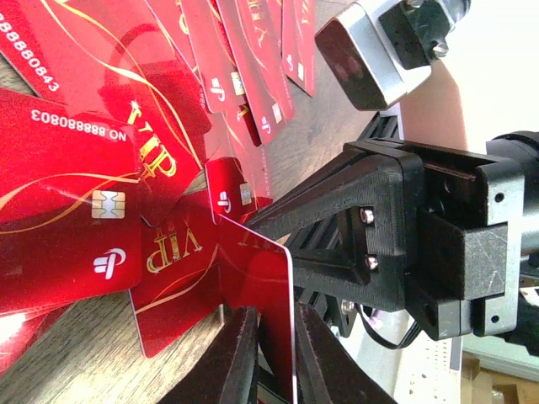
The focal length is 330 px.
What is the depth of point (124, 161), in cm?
10.7
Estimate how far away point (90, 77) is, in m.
0.099
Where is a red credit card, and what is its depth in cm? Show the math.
Pixel: (70, 206)
Opposite edges: (70, 110), (70, 301)
Apparent span = 301 - 110 = 191 px
Real span ≈ 5.4 cm
Distance = focal length * real span / apparent span = 330 * 5.4 / 191 = 9.3 cm
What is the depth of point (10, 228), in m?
0.079
